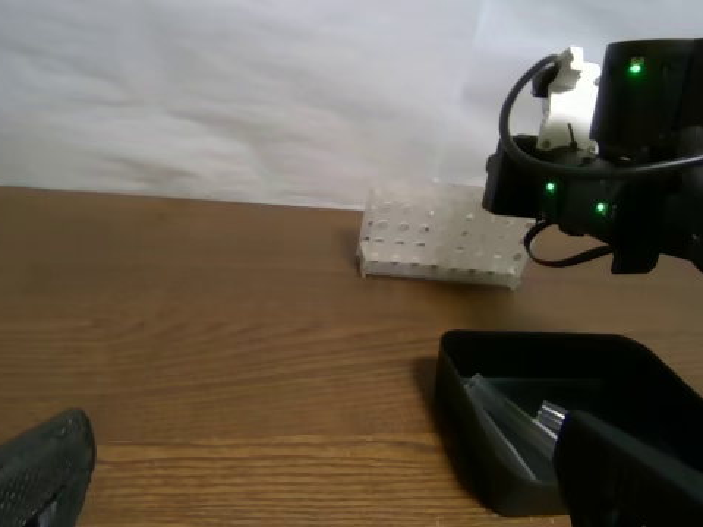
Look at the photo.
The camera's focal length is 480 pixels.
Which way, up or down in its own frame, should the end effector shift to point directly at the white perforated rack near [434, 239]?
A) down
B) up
A)
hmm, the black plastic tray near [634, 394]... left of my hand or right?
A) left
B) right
B)
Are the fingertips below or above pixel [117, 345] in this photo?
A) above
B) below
B)
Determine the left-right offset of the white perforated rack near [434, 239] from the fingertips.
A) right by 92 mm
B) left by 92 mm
A)
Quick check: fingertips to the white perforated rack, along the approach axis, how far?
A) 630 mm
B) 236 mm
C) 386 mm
C)
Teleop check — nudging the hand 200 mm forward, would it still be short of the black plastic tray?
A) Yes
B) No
A)
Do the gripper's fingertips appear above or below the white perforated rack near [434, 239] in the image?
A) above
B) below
B)
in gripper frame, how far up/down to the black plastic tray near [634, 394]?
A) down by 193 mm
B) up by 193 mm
A)
